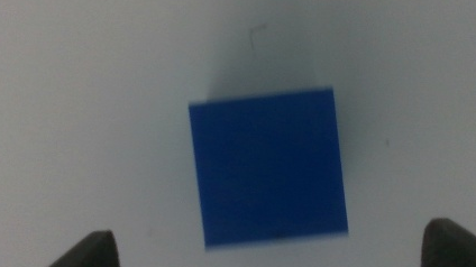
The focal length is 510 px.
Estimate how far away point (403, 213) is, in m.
0.228
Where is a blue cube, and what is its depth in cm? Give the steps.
Position in the image: (266, 152)
Edge pixels: (260, 97), (276, 239)
Size in pixels = sqrt((276 - 260)^2 + (239 - 97)^2) = 143 px
Physical size ≈ 5.0 cm
Depth = focal length * physical size / size in pixels = 510 * 5.0 / 143 = 17.8 cm
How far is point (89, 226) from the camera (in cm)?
23.4
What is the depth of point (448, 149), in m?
0.226
